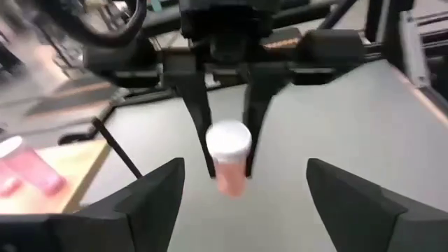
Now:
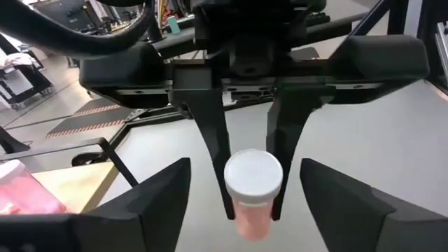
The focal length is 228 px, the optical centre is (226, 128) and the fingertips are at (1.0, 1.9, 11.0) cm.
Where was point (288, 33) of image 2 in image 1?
[258, 28]
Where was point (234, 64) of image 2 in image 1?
[214, 52]
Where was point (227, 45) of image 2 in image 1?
[209, 36]
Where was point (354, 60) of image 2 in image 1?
[310, 50]
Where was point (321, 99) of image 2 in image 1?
[284, 81]
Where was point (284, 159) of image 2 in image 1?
[254, 129]
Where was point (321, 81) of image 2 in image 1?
[284, 66]
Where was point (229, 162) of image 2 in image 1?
[210, 129]
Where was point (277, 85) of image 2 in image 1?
[249, 69]
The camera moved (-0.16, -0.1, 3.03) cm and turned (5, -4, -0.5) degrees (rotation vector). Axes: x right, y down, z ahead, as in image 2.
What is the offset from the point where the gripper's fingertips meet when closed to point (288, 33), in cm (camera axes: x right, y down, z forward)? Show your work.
Match in image 1: (258, 28)
Lens distortion: small
Without the rotation = (258, 28) rotated by (-5, 4, 0.5) degrees = (274, 50)
Disparity in y = 50 - 33 = 17 px
Pixels from centre = 50 - 128 = -78 px
Depth = (focal length * move down - pixels from centre * move ahead) / disparity = (228 * (-0.1) - (-78) * 3.03) / 17 = (-22.8 - (-236.34)) / 17 = 213.54 / 17 = 12.6 cm
Right of the camera = (x - centre x) * depth / focal length = (288 - 226) * 12.6 / 228 = 3.4 cm
Down from the camera = (y - centre y) * depth / focal length = (33 - 128) * 12.6 / 228 = -5.2 cm
Offset = (right, down, depth) - fingertips = (3.4, -5.2, 12.6) - (1.0, 1.9, 11.0) = (2.4, -7.1, 1.6) cm
Between the fingers? no
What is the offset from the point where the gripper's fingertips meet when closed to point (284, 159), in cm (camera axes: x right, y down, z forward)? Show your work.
Match in image 1: (254, 129)
Lens distortion: small
Without the rotation = (254, 129) rotated by (-5, 4, 0.5) degrees = (270, 149)
Disparity in x = 270 - 284 = -14 px
Pixels from centre = 270 - 226 = 44 px
Depth = (focal length * move right - pixels from centre * move ahead) / disparity = (228 * (-0.16) - 44 * 3.03) / (-14) = (-36.48 - 133.32) / (-14) = -169.8 / (-14) = 12.1 cm
Right of the camera = (x - centre x) * depth / focal length = (284 - 226) * 12.1 / 228 = 3.1 cm
Down from the camera = (y - centre y) * depth / focal length = (159 - 128) * 12.1 / 228 = 1.6 cm
Offset = (right, down, depth) - fingertips = (3.1, 1.6, 12.1) - (1.0, 1.9, 11.0) = (2.1, -0.3, 1.1) cm
Between the fingers? maybe
